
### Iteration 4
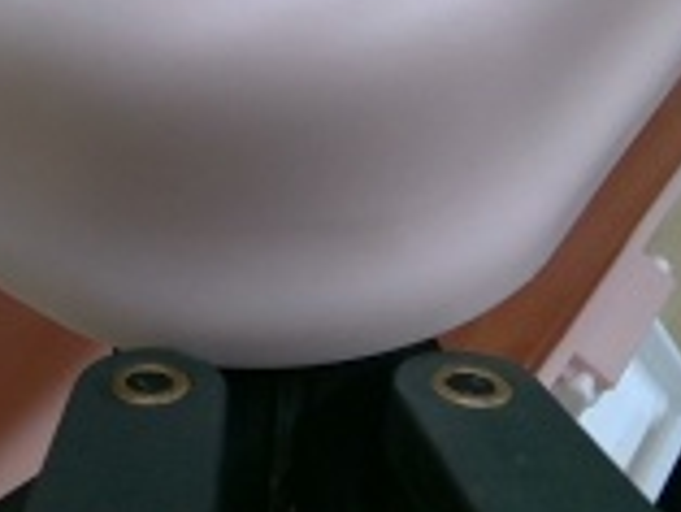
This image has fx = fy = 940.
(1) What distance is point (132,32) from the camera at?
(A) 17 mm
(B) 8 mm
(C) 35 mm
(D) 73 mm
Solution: D

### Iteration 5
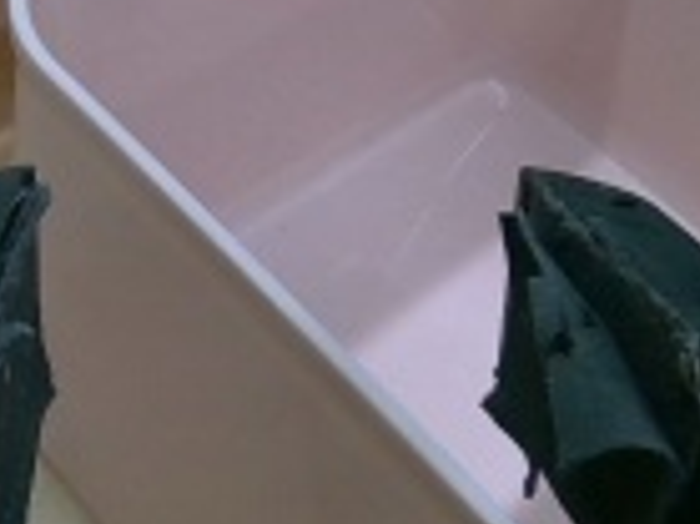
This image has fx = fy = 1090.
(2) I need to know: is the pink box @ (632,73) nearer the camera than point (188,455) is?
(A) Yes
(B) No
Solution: B
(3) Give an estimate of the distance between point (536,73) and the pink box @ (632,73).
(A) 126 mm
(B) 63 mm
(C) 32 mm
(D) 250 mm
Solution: C
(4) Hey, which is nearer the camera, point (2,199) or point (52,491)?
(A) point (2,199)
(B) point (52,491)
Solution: A

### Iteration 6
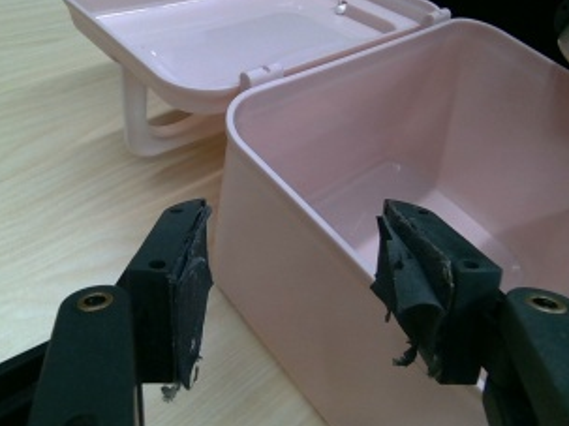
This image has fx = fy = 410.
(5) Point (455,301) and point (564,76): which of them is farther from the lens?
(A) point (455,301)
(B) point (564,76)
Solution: B

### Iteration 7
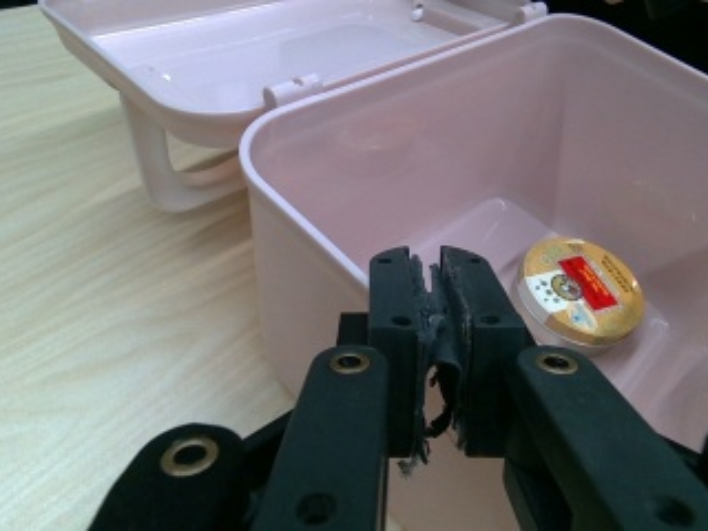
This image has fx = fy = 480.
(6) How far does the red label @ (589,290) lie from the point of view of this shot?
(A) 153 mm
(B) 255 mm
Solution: B
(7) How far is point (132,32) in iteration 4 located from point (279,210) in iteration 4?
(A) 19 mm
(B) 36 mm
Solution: A
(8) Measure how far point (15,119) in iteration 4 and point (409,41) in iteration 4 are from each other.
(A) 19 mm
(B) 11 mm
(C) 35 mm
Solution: C

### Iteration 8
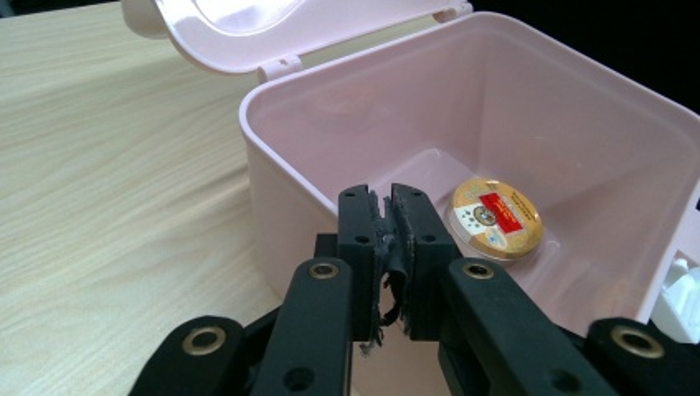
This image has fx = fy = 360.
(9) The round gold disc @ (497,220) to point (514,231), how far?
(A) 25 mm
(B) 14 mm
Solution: B
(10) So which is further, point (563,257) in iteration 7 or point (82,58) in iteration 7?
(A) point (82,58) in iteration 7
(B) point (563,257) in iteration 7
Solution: B
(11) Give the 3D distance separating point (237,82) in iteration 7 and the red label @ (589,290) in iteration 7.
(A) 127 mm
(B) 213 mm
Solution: B
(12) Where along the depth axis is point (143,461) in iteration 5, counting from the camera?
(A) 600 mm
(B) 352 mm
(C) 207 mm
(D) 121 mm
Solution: C
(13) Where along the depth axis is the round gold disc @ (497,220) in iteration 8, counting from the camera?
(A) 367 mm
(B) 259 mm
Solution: B
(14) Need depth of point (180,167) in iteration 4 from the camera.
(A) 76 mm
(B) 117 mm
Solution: A
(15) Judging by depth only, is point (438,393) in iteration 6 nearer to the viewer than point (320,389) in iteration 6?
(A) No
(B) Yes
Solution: B
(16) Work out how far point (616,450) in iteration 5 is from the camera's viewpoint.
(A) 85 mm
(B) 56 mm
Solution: A
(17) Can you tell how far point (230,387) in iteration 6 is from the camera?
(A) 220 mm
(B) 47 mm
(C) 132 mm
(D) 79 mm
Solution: A
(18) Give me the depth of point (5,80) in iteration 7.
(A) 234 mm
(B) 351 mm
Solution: B
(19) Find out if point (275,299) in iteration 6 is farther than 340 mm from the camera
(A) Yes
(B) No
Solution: B
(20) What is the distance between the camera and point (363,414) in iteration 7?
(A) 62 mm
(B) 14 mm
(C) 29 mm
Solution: A
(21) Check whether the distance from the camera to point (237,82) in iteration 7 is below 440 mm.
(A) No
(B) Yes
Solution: B
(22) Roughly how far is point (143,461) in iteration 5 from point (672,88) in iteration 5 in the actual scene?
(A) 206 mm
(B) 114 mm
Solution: A
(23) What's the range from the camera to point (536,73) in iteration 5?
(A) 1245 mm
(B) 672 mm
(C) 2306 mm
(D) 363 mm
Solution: D
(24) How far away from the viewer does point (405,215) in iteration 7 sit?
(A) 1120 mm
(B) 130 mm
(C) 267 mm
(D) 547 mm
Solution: C
